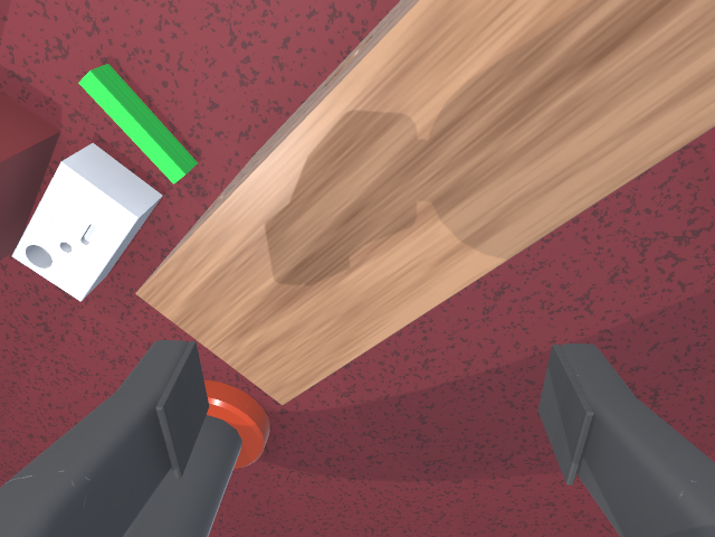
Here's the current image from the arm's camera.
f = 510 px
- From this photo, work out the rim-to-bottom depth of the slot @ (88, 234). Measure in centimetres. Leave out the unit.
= 0.4
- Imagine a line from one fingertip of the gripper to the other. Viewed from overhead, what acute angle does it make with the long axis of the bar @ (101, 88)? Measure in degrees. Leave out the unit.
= 54
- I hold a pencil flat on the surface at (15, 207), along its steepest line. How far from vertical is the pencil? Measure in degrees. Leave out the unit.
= 0
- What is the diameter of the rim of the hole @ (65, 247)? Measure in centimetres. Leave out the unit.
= 0.8
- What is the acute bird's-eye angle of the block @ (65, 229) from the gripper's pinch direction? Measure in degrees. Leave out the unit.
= 48
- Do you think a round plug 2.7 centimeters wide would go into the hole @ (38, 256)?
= No
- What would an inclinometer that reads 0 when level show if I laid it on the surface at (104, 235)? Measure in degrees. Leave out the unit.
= 0
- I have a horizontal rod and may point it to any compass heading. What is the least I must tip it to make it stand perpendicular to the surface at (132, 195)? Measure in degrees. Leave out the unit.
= 0
